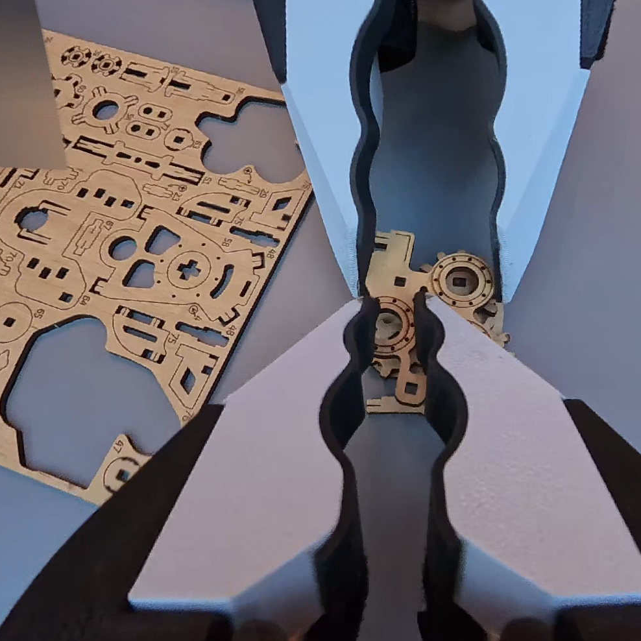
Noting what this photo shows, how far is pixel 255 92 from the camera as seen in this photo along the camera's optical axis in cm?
22.6

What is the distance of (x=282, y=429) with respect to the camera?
91 millimetres

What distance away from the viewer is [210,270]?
0.19 meters

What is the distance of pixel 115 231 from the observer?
20.8 cm

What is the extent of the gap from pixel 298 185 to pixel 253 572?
6.26 inches

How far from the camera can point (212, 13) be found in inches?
9.96

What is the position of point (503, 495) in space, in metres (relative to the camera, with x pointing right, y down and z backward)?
(0.027, 0.026, -0.073)

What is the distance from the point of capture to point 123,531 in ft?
0.25

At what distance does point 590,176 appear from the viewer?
18.6 centimetres

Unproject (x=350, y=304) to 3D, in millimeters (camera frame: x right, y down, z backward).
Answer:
(8, -3, -127)

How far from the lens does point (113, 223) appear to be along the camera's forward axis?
0.688 feet

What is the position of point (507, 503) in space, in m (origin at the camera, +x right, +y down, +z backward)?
(0.027, 0.027, -0.071)

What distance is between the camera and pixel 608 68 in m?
0.21
